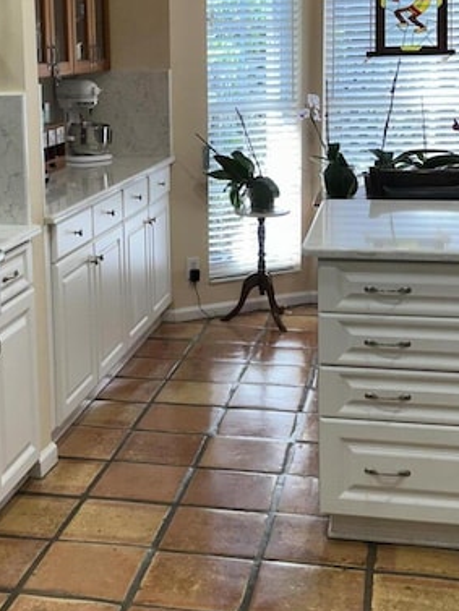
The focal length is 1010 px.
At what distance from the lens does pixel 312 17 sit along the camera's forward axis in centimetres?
550

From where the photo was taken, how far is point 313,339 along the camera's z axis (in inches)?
202

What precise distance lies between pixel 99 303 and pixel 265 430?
2.79 feet

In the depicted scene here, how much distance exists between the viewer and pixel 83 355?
13.2 feet

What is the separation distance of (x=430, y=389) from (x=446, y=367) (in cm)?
8

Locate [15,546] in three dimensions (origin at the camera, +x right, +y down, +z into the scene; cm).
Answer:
(-65, 73, 312)

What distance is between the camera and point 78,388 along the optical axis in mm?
3998

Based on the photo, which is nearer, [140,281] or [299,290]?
[140,281]

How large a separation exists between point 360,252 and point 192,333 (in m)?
2.47

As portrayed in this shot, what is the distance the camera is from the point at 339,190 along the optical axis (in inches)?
199

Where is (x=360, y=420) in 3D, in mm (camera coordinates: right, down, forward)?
(376, 328, 3041)

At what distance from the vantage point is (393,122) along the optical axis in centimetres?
558

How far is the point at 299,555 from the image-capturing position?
10.2ft

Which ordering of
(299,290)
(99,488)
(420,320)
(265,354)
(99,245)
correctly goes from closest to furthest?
1. (420,320)
2. (99,488)
3. (99,245)
4. (265,354)
5. (299,290)

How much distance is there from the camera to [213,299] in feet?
18.3

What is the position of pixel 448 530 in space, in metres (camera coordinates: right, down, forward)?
(0.64, 0.65, 3.13)

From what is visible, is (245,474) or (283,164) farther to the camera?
(283,164)

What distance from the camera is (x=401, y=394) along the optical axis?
9.86 feet

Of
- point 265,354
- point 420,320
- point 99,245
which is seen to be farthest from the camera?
point 265,354

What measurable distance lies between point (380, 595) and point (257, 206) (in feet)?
8.63

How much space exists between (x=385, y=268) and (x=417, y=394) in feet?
1.24

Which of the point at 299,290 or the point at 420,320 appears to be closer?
the point at 420,320

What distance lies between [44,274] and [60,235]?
17cm
